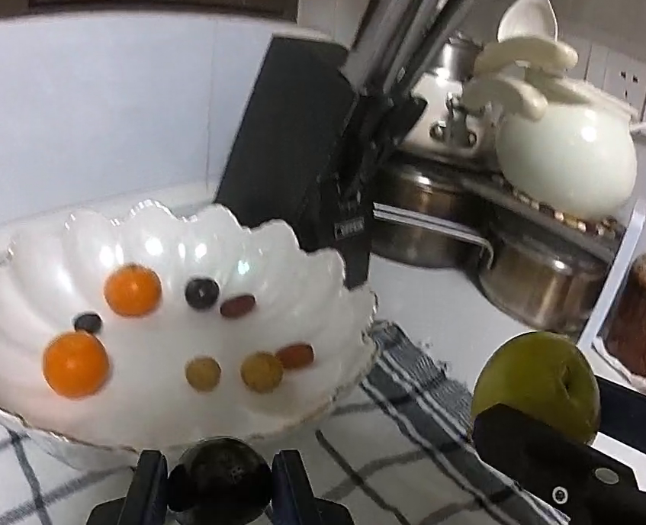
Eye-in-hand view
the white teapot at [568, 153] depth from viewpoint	38 centimetres
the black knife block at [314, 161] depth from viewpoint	38 centimetres
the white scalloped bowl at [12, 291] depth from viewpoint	29 centimetres
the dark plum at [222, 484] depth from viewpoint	11 centimetres
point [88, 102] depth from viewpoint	37 centimetres
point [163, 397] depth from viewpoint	28 centimetres
